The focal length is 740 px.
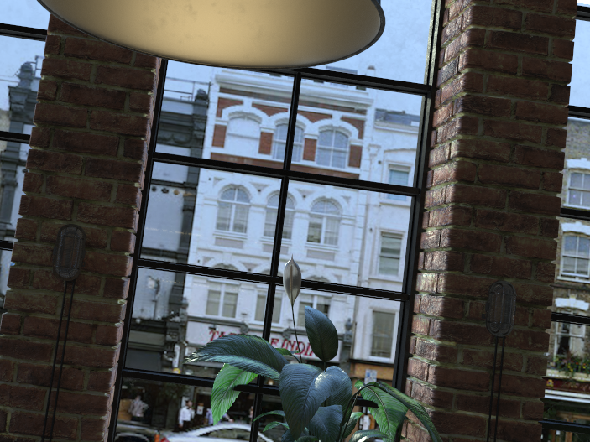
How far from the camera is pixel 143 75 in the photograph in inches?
80.8

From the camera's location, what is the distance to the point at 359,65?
2.46 m

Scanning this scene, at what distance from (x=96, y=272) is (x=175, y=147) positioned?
21.3 inches

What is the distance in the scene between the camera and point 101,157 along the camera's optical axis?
6.65ft

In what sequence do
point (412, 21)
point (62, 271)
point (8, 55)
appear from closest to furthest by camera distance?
point (62, 271)
point (8, 55)
point (412, 21)

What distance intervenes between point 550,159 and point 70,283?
55.6 inches

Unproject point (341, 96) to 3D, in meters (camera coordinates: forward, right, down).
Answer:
(2.45, 0.15, -0.41)

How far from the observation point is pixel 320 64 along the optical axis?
4.20 feet

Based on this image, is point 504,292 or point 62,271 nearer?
point 62,271

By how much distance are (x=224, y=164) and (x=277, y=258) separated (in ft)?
1.12

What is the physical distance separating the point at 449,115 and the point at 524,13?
37 cm

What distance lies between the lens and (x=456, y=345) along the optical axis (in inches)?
85.1

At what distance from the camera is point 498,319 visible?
211 cm

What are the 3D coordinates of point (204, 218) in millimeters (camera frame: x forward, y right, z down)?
(2341, -289, -8)

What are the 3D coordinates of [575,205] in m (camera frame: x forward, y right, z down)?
(2.55, 0.92, -0.05)

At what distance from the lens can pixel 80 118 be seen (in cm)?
201

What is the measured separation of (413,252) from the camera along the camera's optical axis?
2416 millimetres

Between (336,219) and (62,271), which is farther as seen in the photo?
(336,219)

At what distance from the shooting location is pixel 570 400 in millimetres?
2500

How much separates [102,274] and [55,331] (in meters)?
0.20

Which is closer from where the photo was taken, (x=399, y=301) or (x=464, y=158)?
(x=464, y=158)

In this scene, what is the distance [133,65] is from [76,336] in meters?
0.78

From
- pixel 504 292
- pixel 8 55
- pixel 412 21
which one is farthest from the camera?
pixel 412 21
